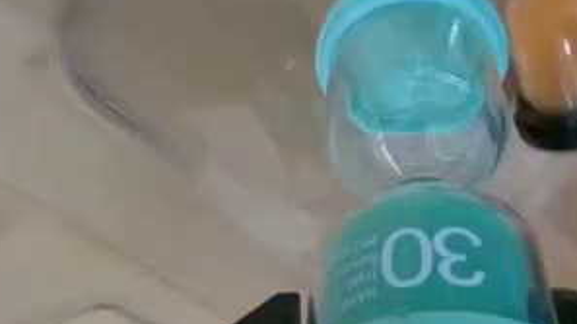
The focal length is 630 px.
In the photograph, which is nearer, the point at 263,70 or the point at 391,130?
the point at 391,130

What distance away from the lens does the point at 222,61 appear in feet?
0.618

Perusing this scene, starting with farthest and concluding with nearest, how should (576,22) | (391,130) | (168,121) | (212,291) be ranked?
(212,291) → (168,121) → (576,22) → (391,130)

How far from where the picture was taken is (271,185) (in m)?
0.203

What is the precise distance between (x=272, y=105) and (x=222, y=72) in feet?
0.057

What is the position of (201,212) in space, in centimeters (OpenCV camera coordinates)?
(-2.7, 1.6, 20.4)

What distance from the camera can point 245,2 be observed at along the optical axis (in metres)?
0.184

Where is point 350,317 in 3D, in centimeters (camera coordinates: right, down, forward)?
(0.8, 2.0, 8.1)

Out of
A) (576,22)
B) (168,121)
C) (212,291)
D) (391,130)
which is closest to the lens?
(391,130)

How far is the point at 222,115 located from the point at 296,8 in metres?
0.038

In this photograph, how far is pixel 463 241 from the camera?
82 mm

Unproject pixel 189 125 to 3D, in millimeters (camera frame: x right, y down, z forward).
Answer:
(-28, -11, 194)

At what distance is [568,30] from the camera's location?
0.173m

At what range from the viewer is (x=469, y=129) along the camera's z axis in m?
0.115

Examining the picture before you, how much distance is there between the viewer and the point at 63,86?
0.187 metres

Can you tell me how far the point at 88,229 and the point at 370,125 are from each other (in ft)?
0.380

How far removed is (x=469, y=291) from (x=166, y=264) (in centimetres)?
14.6

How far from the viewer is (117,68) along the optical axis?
0.187m

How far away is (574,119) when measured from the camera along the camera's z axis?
0.574 ft

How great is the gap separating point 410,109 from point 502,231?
38 millimetres
